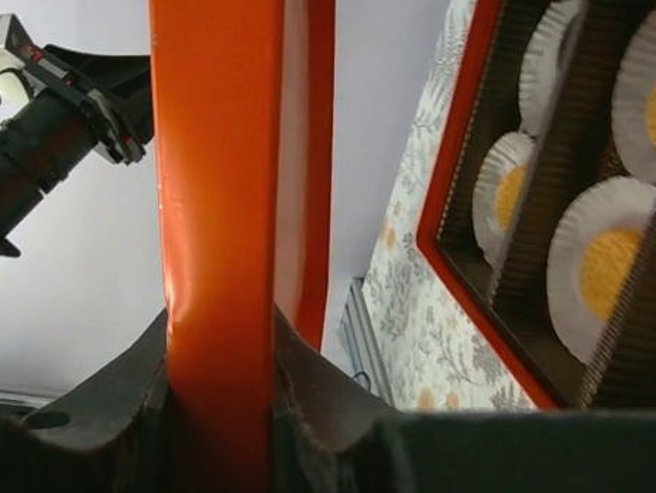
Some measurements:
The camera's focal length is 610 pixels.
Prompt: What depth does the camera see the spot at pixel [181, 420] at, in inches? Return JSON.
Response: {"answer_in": 3.4}

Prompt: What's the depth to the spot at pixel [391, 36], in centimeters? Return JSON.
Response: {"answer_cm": 69.9}

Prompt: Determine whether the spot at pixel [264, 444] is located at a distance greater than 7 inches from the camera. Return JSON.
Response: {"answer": false}

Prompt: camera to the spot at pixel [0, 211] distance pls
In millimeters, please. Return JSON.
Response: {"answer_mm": 394}

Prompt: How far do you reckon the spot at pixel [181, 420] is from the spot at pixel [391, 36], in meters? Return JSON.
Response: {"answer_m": 0.671}

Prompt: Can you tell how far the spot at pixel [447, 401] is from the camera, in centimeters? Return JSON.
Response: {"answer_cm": 54.3}

